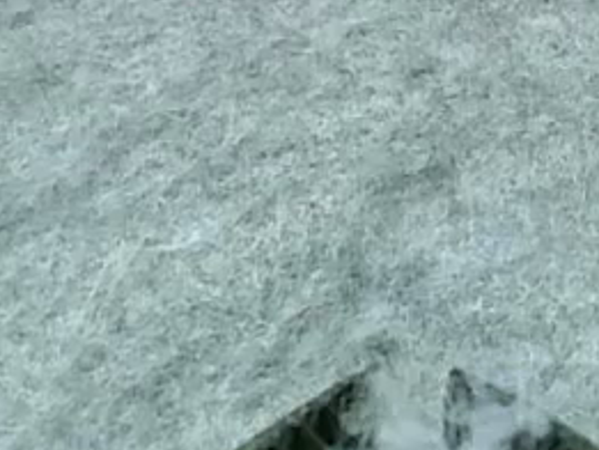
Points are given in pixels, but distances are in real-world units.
The Euclidean distance from the point at (102, 30) to the point at (95, 379) measures 81 millimetres.
Judging by eye, the point at (95, 379) is 190 millimetres from the camera.
The camera is separated from the point at (21, 306) by 199 millimetres.
The point at (469, 295) is at a depth of 189 millimetres.
Comparing how far the point at (102, 30) and the point at (239, 295) are from the camera, the nearer is the point at (239, 295).
Comparing the point at (260, 301) with the point at (161, 8), the object at greater depth is the point at (161, 8).
